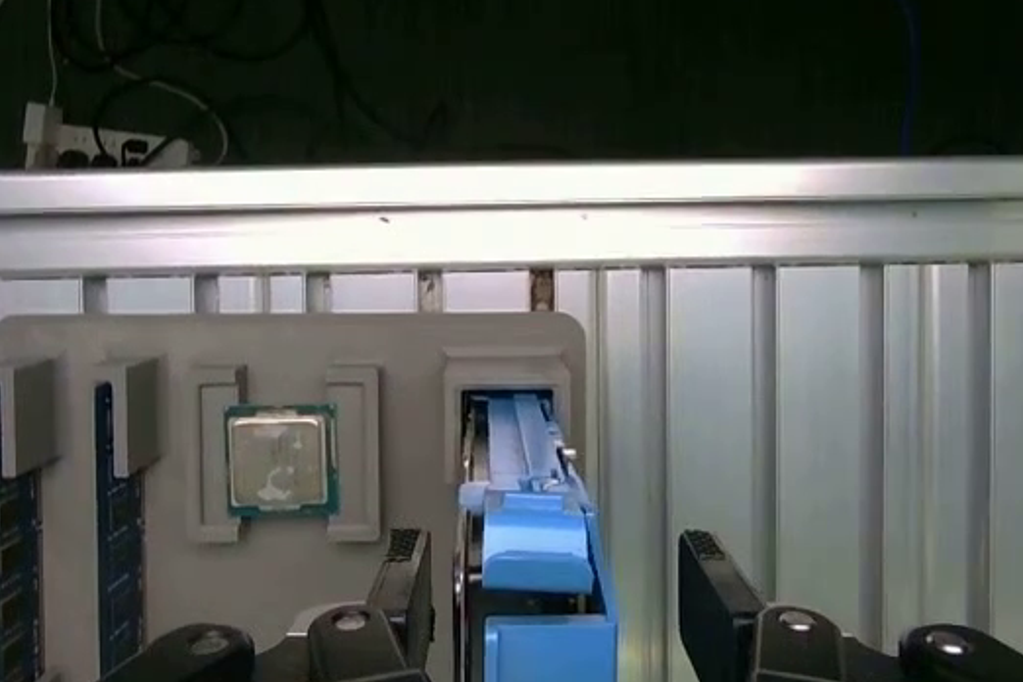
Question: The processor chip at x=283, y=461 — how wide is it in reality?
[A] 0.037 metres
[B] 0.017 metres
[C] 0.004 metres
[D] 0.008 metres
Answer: A

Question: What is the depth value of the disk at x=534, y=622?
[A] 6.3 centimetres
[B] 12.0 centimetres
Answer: B

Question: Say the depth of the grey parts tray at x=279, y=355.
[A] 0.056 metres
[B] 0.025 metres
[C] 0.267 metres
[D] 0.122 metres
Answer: C

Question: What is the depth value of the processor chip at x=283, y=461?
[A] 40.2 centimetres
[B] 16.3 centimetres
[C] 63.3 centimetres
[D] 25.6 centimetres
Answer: D

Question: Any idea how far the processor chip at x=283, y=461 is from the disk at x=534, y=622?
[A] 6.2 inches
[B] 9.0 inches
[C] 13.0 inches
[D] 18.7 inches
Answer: A

